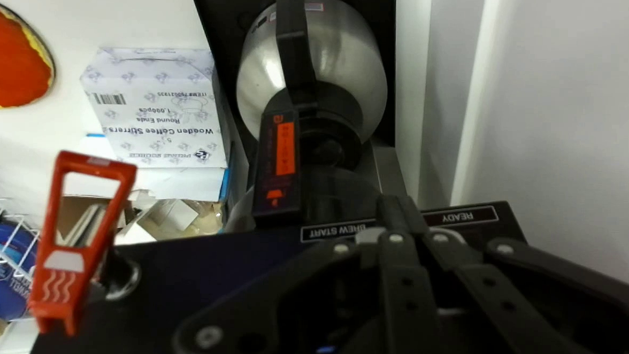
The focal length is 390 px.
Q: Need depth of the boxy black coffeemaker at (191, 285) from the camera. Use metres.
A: About 0.18 metres.
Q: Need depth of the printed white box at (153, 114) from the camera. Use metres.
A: About 0.48 metres.
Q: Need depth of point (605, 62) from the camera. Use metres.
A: About 0.21 metres.
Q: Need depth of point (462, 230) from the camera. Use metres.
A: About 0.18 metres.
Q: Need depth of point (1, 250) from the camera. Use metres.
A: About 0.65 metres.
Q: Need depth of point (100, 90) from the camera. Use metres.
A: About 0.45 metres.
